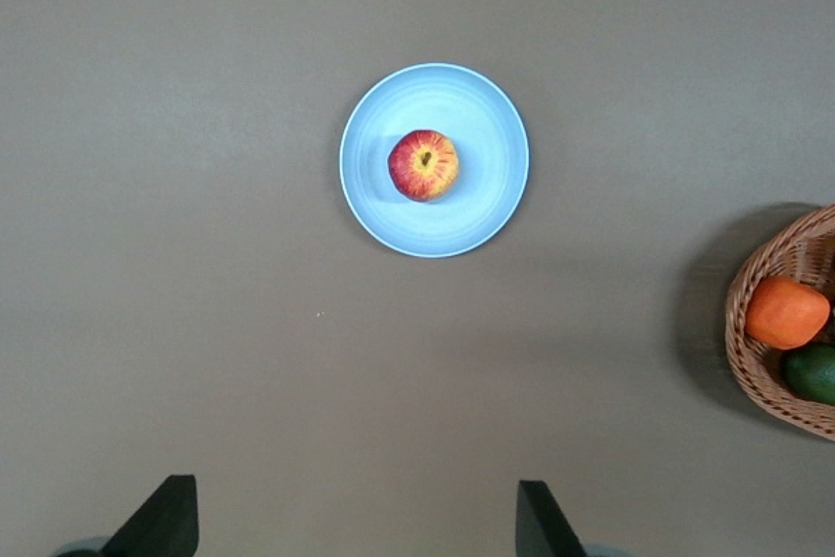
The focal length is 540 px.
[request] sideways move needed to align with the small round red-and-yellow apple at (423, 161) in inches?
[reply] 1.6 in to the right to line up with the small round red-and-yellow apple at (423, 161).
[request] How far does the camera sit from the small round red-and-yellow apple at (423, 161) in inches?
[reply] 21.0 in or so.
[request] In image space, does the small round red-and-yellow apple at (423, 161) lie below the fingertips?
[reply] No.
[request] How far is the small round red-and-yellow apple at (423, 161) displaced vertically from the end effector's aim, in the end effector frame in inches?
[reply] Offset is 6.8 in up.
